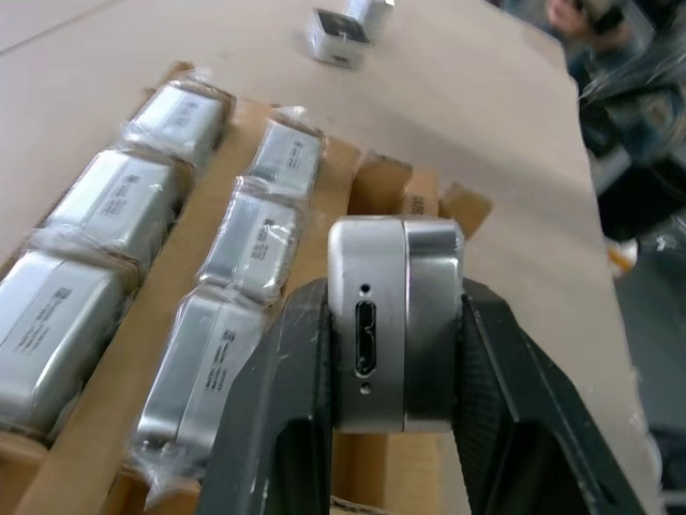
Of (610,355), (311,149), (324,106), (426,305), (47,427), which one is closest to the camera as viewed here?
(426,305)

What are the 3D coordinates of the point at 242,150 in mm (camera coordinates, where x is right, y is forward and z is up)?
(-41, 176, 46)

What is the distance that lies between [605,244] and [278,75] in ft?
0.835

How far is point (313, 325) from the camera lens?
0.072 meters

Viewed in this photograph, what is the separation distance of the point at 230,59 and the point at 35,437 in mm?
249

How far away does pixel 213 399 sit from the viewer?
0.106 m

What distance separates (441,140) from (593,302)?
0.147 meters

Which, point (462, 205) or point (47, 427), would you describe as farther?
point (462, 205)

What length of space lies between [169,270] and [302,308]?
7.5cm

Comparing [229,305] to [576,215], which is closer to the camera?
[229,305]

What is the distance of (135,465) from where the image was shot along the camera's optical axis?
99 mm

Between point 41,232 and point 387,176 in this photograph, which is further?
point 387,176

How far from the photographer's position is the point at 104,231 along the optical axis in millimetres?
126

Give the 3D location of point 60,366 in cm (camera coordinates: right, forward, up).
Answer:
(-6.9, 10.3, -2.6)

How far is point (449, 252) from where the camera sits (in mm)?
76

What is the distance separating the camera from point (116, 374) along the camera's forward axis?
11.2 centimetres

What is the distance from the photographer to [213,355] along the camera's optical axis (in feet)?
0.371

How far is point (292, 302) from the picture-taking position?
0.267 ft

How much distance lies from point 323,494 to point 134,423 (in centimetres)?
6.5

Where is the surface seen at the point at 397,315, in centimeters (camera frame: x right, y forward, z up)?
(1.0, 7.6, -1.0)

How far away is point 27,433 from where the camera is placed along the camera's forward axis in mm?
95

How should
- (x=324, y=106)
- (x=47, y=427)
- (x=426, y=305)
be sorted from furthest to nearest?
1. (x=324, y=106)
2. (x=47, y=427)
3. (x=426, y=305)

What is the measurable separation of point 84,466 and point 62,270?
0.051 meters
